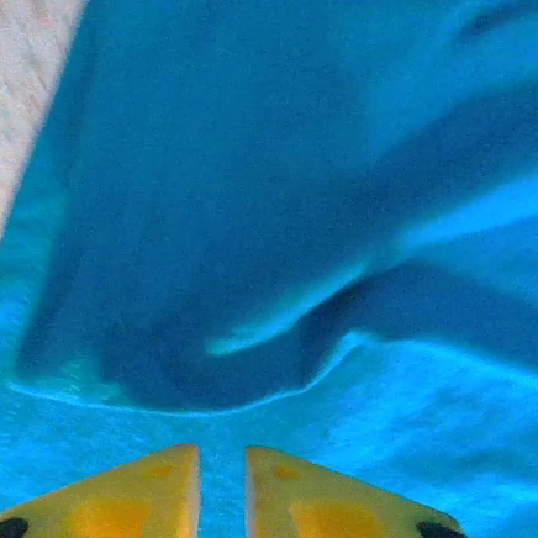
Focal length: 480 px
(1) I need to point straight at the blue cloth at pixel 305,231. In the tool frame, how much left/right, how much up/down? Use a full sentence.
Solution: The alignment correction needed for the blue cloth at pixel 305,231 in the gripper's own frame is 2.1 centimeters right and 3.3 centimeters up.
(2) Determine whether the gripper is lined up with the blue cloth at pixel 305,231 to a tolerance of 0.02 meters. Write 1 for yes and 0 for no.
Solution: 0
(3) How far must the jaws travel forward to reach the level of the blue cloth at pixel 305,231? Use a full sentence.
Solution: Along the gripper's pointing direction, the blue cloth at pixel 305,231 lies ahead of the fingertips by 4.6 centimeters.
